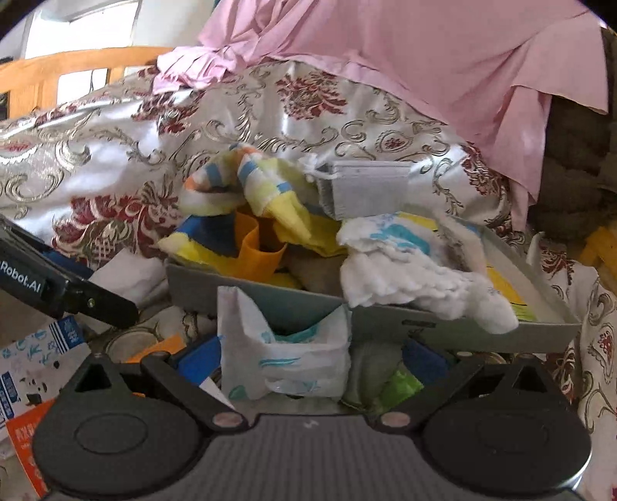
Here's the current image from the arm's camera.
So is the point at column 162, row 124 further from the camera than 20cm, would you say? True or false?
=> True.
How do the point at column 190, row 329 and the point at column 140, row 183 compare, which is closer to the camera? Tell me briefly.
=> the point at column 190, row 329
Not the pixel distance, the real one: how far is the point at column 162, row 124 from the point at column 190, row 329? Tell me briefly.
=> Just about 37.0cm.
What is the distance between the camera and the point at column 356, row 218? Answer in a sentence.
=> Its depth is about 21.0cm.
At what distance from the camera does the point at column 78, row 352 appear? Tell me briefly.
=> 12.5cm from the camera.
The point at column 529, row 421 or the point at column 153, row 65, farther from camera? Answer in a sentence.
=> That's the point at column 153, row 65.
